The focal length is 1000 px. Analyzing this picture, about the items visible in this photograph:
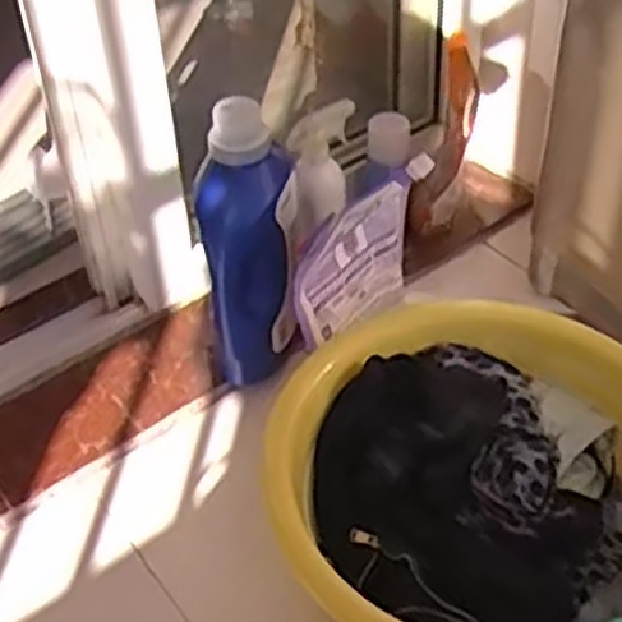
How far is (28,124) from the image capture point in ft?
4.866

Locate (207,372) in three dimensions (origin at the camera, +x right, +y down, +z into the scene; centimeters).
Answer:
(-12.1, 7.1, 116.0)

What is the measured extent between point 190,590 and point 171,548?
52 mm

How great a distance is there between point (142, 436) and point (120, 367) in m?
0.099

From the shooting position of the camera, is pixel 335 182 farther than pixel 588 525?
Yes

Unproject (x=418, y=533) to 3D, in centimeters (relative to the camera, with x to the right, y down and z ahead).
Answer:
(9.5, 19.7, 91.3)

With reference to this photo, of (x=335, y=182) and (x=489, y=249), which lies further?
(x=489, y=249)

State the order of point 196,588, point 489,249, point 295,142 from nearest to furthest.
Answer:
point 196,588 < point 295,142 < point 489,249

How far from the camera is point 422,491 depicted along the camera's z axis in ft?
3.025

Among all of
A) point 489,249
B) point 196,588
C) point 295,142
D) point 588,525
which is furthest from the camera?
point 489,249

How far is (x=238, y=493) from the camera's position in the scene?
1063 mm

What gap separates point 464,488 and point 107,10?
54.6cm

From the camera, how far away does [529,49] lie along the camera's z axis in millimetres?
1244

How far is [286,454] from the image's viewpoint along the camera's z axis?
91.6 cm

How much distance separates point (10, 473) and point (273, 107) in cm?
73.4

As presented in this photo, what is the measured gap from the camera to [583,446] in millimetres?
964

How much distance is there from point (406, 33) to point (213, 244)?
43.2 cm

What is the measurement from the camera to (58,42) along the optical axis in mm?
948

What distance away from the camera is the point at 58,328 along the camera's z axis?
118.1 centimetres

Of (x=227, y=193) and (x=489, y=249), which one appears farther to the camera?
(x=489, y=249)

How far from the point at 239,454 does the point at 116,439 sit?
136 millimetres

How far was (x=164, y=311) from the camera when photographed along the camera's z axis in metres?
1.191

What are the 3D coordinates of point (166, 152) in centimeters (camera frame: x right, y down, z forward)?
(-15.2, -16.7, 103.7)
